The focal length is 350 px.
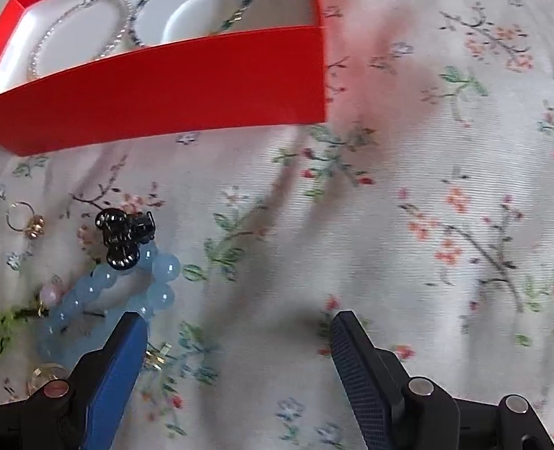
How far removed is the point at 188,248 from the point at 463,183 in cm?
11.4

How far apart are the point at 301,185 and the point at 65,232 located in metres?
0.115

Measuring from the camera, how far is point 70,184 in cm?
15.6

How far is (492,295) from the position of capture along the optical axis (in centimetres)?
11.6

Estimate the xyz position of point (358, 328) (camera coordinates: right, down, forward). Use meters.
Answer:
(0.026, 0.032, 0.104)

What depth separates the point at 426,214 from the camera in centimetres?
12.4

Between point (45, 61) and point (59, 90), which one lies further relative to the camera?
point (45, 61)

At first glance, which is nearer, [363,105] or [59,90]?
[59,90]

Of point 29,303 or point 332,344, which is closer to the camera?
point 332,344

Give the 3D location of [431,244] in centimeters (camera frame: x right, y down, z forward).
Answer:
(5.8, 0.7, 12.2)

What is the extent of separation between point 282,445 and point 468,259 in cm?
10.0

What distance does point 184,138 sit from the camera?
0.498 ft

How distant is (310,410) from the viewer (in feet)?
0.389

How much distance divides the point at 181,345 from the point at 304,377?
0.168ft

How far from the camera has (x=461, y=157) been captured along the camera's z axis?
12.6 centimetres

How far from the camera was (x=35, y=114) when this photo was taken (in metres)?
0.127

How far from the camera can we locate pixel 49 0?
0.145 metres

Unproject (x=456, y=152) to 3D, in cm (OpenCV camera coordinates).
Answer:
(7.3, -2.9, 12.6)

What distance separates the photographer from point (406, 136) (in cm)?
13.2

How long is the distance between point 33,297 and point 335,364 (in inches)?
5.89

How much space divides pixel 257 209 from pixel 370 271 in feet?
0.165
